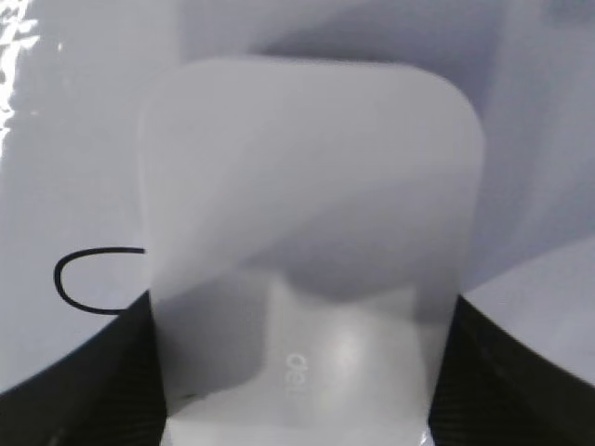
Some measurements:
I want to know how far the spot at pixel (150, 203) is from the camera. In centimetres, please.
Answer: ~8.9cm
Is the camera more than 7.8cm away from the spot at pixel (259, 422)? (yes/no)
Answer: yes
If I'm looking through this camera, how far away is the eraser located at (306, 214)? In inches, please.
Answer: ~3.5in
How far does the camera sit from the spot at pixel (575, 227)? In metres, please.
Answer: ~0.122m
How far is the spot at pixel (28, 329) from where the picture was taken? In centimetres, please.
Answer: ~15.8cm
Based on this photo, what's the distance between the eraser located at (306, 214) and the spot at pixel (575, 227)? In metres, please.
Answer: ~0.079m
